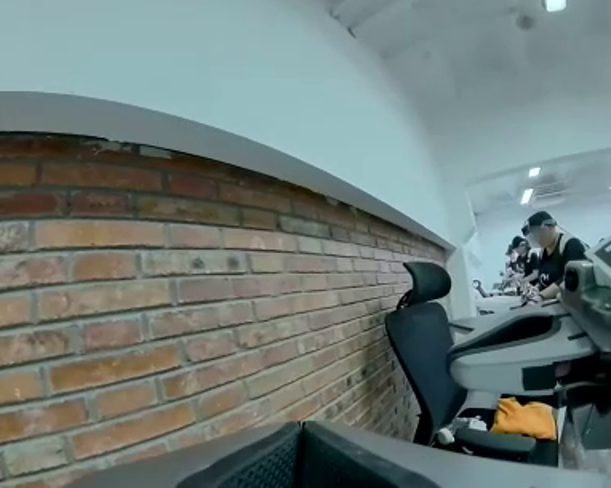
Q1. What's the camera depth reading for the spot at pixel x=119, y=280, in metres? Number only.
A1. 0.363

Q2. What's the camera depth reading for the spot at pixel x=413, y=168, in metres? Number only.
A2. 1.561

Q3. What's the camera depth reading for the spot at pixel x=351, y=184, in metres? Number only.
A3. 0.792

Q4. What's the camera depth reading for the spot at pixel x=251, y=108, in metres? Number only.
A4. 0.522

